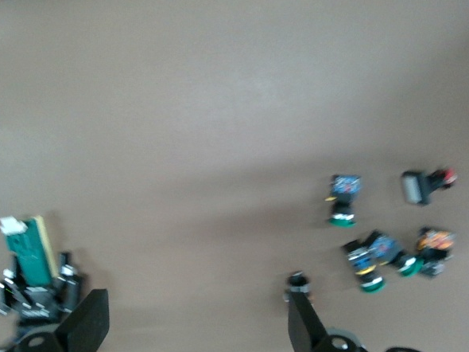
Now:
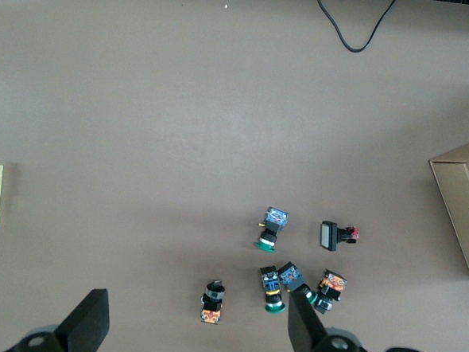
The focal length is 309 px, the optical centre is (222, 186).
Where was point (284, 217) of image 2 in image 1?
[355, 182]
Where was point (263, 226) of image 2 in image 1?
[332, 200]
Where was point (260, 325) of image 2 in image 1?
[359, 307]
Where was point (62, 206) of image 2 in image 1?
[111, 240]
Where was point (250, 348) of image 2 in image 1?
[355, 334]
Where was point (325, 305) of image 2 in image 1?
[434, 269]
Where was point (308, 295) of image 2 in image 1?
[411, 261]
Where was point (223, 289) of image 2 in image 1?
[307, 281]
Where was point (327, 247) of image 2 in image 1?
[418, 201]
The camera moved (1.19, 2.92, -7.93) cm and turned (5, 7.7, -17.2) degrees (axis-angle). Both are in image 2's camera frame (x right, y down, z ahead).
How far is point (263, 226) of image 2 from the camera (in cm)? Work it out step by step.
In image 1: (332, 200)
Lens distortion: small
With the camera's turn undone = (332, 200) rotated by (-5, -7.7, 17.2) degrees = (276, 251)
Disparity in y = 251 − 226 = 25 px
Pixels from centre = 251 − 186 = 65 px
Depth = (focal length × move down − pixels from centre × move ahead) ÷ disparity = (309 × 2.92 − 65 × (-7.93)) ÷ 25 = (902.28 − (-515.45)) ÷ 25 = 1417.73 ÷ 25 = 56.7 cm
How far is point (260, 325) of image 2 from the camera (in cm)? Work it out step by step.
In image 1: (359, 307)
Lens distortion: small
With the camera's turn undone = (359, 307) rotated by (-5, -7.7, 17.2) degrees = (272, 363)
Disparity in y = 363 − 325 = 38 px
Pixels from centre = 363 − 186 = 177 px
Depth = (focal length × move down − pixels from centre × move ahead) ÷ disparity = (309 × 2.92 − 177 × (-7.93)) ÷ 38 = (902.28 − (-1403.61)) ÷ 38 = 2305.89 ÷ 38 = 60.7 cm
